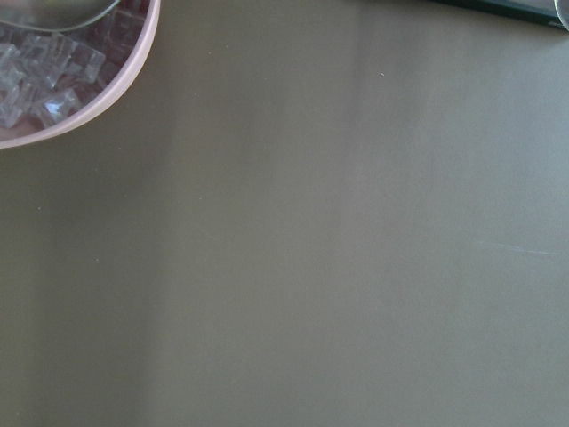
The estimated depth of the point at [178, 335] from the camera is 0.329 m.
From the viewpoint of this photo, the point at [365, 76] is 0.326 m away.
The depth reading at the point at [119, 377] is 0.328 m.
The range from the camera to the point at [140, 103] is 0.312 m.
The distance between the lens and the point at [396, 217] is 0.338 m.
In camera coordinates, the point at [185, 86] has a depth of 0.314 m.
